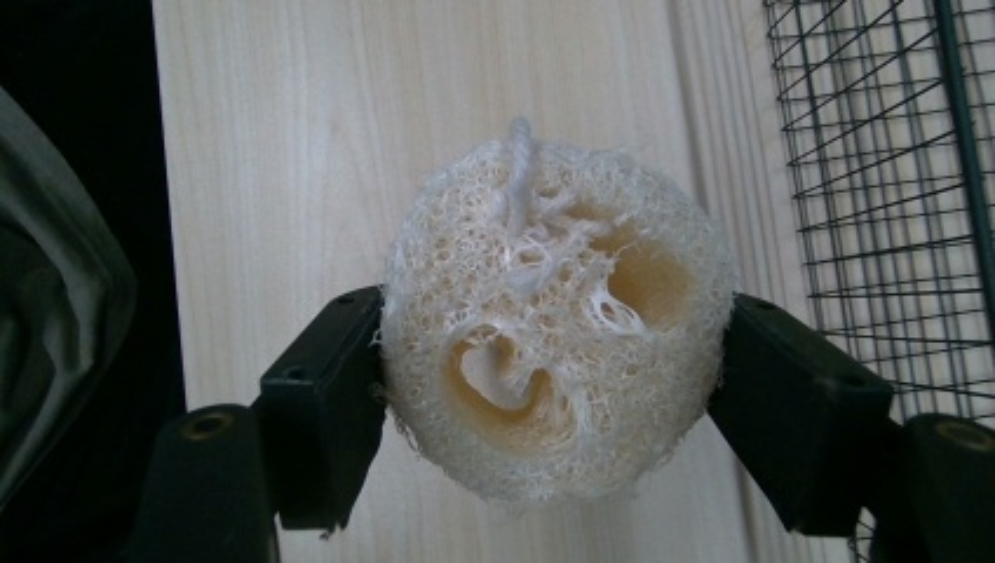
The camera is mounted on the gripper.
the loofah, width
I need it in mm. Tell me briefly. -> It's about 49 millimetres across.
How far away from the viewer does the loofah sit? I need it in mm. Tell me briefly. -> Maybe 67 millimetres.
